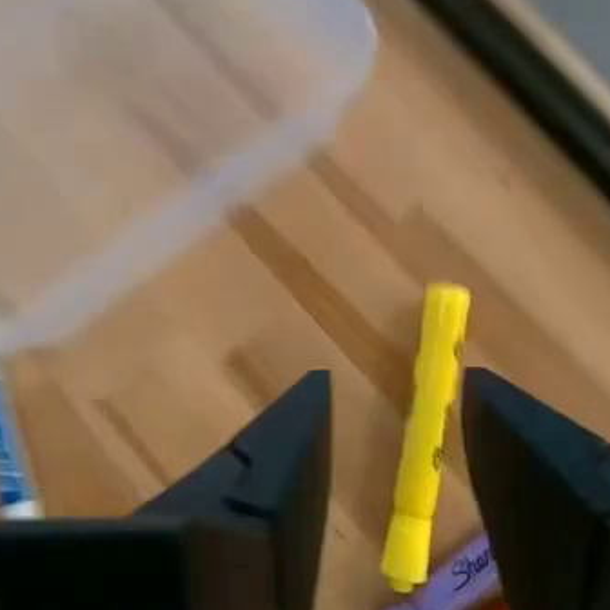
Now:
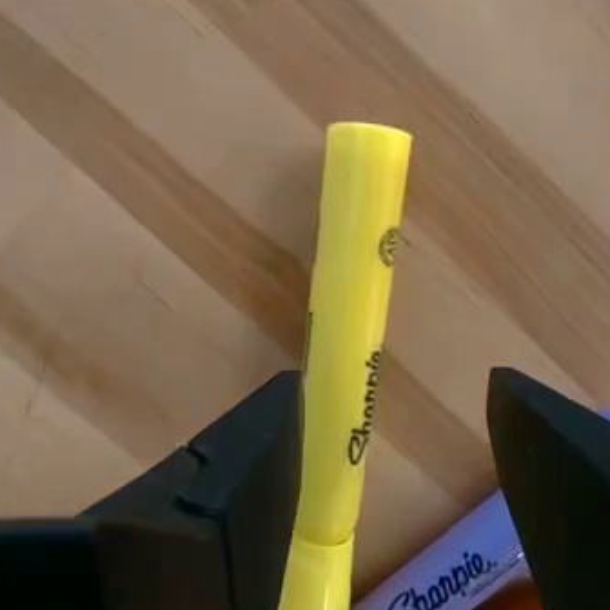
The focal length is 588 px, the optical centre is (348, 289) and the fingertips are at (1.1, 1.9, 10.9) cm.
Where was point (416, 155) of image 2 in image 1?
[472, 301]
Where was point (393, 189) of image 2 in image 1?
[460, 318]
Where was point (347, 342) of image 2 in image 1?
[436, 397]
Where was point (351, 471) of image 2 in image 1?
[433, 474]
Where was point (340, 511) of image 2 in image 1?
[428, 496]
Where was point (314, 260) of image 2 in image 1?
[417, 355]
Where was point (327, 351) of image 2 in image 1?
[426, 402]
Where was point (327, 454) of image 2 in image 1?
[421, 462]
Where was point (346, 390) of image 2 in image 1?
[432, 425]
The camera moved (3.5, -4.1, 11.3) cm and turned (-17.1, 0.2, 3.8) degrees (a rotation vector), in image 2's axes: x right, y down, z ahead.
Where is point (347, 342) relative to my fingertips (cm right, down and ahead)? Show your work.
Same point in image 1: (436, 397)
Lens distortion: small
Corrected for the turn = (436, 397) rotated by (17.1, -0.2, -3.8) degrees = (434, 214)
Shift in y = 214 - 342 = -128 px
Pixels from centre = 214 - 289 = -75 px
Depth = (focal length × move down - pixels from centre × move ahead) / shift = (588 × (-4.1) - (-75) × 11.3) / (-128) = (-2410.8 - (-847.5)) / (-128) = -1563.3 / (-128) = 12.2 cm
Right of the camera = (x - centre x) × depth / focal length = (347 - 348) × 12.2 / 588 = 0.0 cm
Down from the camera = (y - centre y) × depth / focal length = (342 - 289) × 12.2 / 588 = 1.1 cm
Offset = (right, down, depth) - fingertips = (0.0, 1.1, 12.2) - (1.1, 1.9, 10.9) = (-1.1, -0.8, 1.3) cm
Between the fingers? maybe
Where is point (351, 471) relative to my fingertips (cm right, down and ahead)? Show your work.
Same point in image 1: (433, 474)
Lens distortion: small
Corrected for the turn = (433, 474) rotated by (17.1, -0.2, -3.8) degrees = (433, 287)
Shift in y = 287 - 471 = -184 px
Pixels from centre = 287 - 289 = -2 px
Depth = (focal length × move down - pixels from centre × move ahead) / shift = (588 × (-4.1) - (-2) × 11.3) / (-184) = (-2410.8 - (-22.6)) / (-184) = -2388.2 / (-184) = 13.0 cm
Right of the camera = (x - centre x) × depth / focal length = (351 - 348) × 13.0 / 588 = 0.1 cm
Down from the camera = (y - centre y) × depth / focal length = (471 - 289) × 13.0 / 588 = 4.0 cm
Offset = (right, down, depth) - fingertips = (0.1, 4.0, 13.0) - (1.1, 1.9, 10.9) = (-1.0, 2.1, 2.1) cm
Between the fingers? no
